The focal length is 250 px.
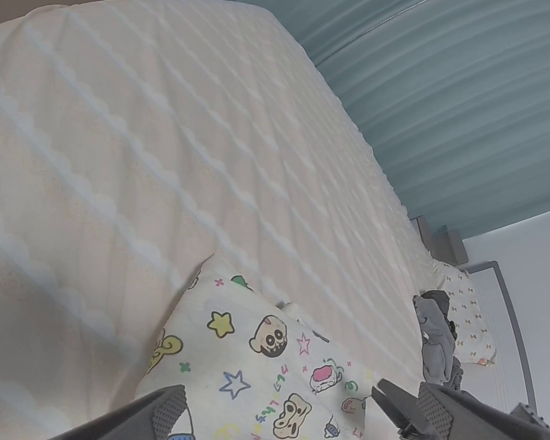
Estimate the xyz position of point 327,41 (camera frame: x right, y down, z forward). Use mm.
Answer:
(235, -901, 1113)

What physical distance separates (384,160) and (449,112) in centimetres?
48.6

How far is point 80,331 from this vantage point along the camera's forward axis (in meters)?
0.141

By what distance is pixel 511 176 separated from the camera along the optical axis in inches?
49.67

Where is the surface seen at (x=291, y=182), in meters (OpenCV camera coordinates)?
(0.029, -0.068, 0.453)

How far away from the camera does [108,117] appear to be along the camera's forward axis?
23.4 cm

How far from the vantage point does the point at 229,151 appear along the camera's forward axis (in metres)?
0.357

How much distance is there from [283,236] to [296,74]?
0.644 meters

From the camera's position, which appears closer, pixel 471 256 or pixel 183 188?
pixel 183 188

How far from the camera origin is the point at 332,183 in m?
0.610

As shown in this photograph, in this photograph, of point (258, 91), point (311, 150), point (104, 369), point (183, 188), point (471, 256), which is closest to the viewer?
point (104, 369)

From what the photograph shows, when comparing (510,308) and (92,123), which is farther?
(510,308)

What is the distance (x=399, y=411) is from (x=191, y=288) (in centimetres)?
26.1

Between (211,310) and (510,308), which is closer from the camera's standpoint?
(211,310)

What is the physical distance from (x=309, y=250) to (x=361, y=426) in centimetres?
28.1

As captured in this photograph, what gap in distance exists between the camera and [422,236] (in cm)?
167.8

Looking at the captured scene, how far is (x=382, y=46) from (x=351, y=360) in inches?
54.57

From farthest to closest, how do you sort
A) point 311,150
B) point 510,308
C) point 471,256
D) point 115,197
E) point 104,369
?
point 471,256
point 510,308
point 311,150
point 115,197
point 104,369

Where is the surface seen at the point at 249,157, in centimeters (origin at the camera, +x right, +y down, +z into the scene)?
(-4.0, -9.7, 38.5)

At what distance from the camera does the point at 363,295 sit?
19.47 inches

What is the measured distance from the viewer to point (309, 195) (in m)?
0.486

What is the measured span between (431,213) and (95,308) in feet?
6.637

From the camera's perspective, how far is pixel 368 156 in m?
1.091
